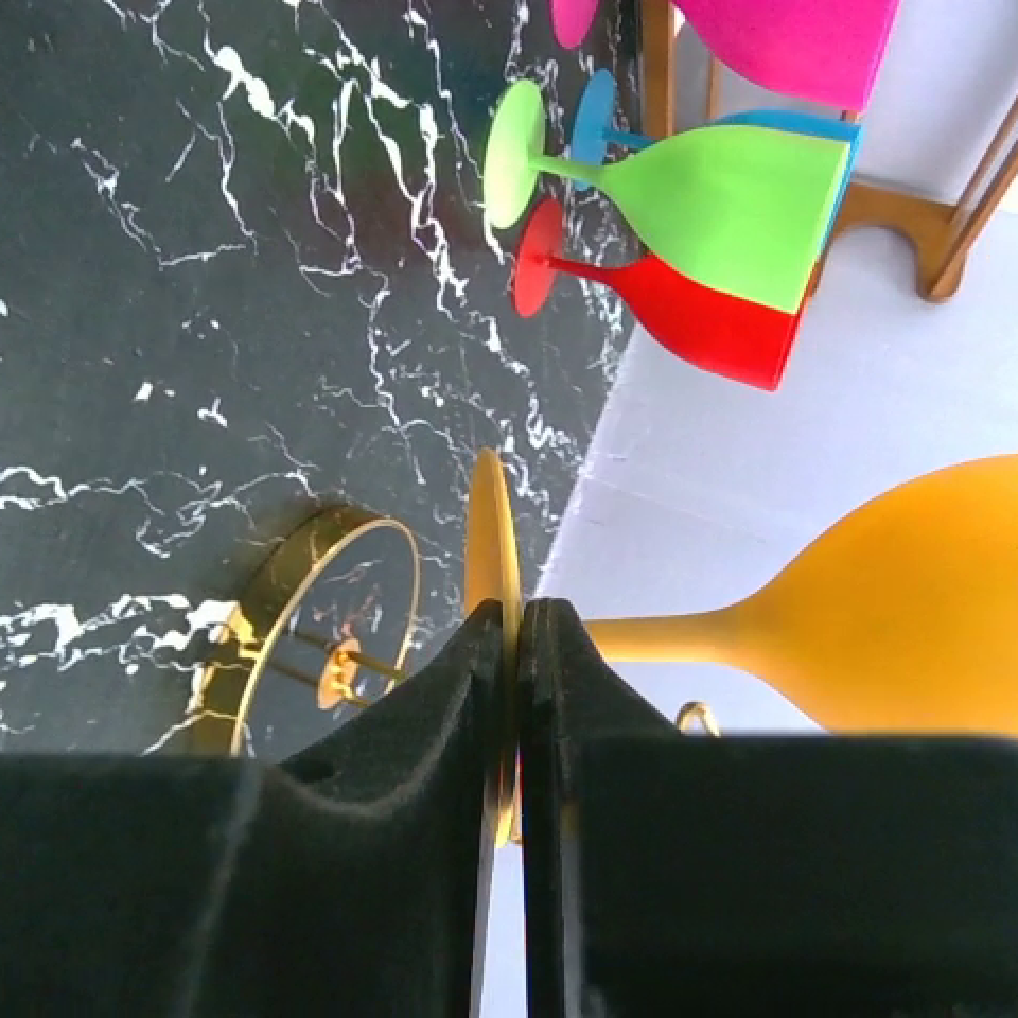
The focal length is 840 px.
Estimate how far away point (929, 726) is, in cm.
15.6
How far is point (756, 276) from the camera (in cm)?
39.3
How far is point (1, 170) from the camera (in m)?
0.185
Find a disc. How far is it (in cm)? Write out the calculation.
Position in the image: (516, 126)
Opposite edges: (501, 228), (525, 82)
Apparent span = √((525 − 501)² + (228 − 82)²) = 148 px
Physical span ≈ 7.3 cm
Distance from the camera = focal length × physical span / apparent span = 840 × 7.3 / 148 = 41.4 cm
